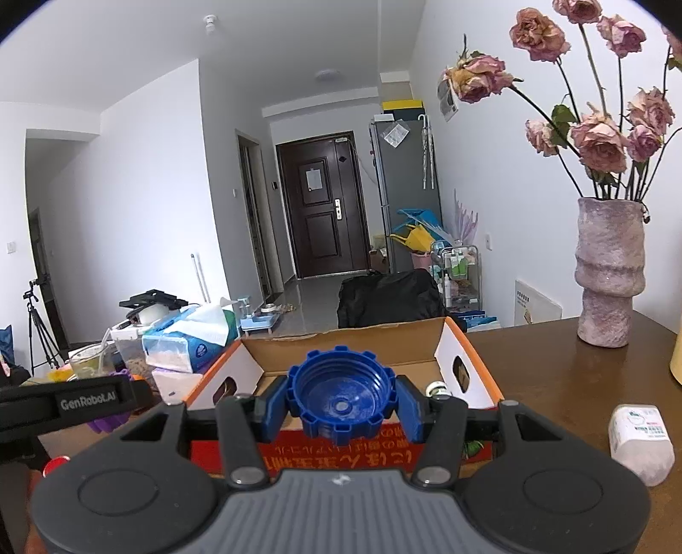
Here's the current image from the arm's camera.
Estimate the camera's range to the point at (79, 299).
A) 2.916 meters
B) 19.943 meters
C) 5.535 meters
D) 10.506 meters
A) 2.916 meters
Estimate the camera's range to the point at (202, 66).
A) 3.487 meters
B) 2.177 meters
B) 2.177 meters
Estimate the camera's range to the point at (368, 406).
A) 0.138 meters
B) 0.060 meters
C) 0.091 meters
A) 0.138 meters
Estimate the camera's range to the point at (248, 458).
A) 0.033 meters
B) 0.062 meters
B) 0.062 meters
Estimate the camera's range to the point at (555, 397).
A) 0.330 meters
B) 0.154 meters
A) 0.330 meters
Estimate the camera's range to the point at (315, 457).
A) 0.419 meters
B) 0.181 meters
C) 0.275 meters
C) 0.275 meters
Estimate how far from the lens the point at (478, 519) is.
A) 0.016 meters
B) 0.026 meters
C) 0.041 meters
C) 0.041 meters
Estimate how far the point at (478, 519) lies from the point at (555, 397) in the physical scene.
A) 0.789 meters
B) 0.390 meters
C) 3.223 meters
D) 1.594 meters
B) 0.390 meters
